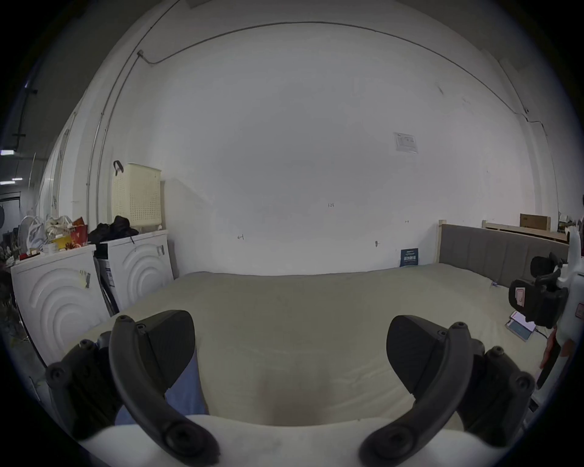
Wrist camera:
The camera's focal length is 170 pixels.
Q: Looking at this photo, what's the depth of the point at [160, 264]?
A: approximately 99.6 centimetres
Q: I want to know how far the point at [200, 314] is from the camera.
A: approximately 62.7 centimetres
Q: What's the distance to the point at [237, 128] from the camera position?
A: approximately 109.4 centimetres
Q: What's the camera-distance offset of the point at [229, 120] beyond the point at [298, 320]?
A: approximately 47.8 centimetres
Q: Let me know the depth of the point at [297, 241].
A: approximately 117.5 centimetres
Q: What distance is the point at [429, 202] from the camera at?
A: approximately 109.6 centimetres
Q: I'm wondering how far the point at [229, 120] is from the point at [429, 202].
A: approximately 171.6 centimetres
